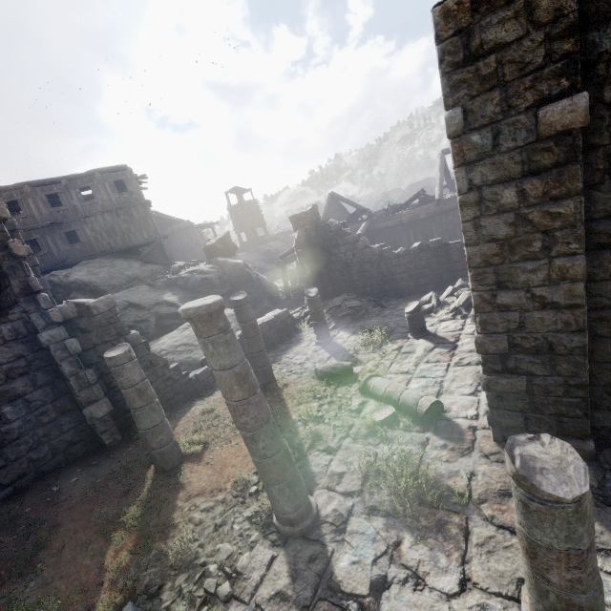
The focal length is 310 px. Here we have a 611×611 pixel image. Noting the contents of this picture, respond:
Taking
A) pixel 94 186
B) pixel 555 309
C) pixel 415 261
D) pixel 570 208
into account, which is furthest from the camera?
pixel 94 186

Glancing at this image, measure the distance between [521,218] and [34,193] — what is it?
28.8m

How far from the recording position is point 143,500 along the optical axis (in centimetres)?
580

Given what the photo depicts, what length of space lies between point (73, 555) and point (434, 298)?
12.2 meters

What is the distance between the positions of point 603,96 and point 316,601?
273 inches

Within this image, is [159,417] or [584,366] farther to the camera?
[159,417]

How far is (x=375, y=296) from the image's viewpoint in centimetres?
1648

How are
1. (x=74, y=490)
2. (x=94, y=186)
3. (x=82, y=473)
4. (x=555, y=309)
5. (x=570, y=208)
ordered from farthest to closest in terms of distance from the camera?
(x=94, y=186) > (x=82, y=473) > (x=74, y=490) > (x=555, y=309) > (x=570, y=208)

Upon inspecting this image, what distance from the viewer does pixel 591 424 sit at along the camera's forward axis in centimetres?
480

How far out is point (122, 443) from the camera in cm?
816

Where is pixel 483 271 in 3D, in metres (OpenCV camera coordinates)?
(2.58, -0.49, 4.43)

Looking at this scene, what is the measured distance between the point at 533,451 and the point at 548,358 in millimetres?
2416

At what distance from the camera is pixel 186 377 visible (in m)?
10.3

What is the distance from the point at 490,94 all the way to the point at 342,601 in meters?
6.47

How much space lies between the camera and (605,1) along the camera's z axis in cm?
318

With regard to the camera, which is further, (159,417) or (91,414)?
(91,414)

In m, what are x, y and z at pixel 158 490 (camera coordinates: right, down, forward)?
(-3.03, 3.79, 6.27)

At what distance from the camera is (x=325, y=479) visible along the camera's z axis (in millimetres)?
5758

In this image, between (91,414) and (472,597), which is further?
(91,414)

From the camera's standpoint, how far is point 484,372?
16.5 ft

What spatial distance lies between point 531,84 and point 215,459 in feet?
27.2

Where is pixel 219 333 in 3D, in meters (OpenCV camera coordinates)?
(-1.14, 0.37, 4.04)

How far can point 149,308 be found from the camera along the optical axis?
57.7 feet
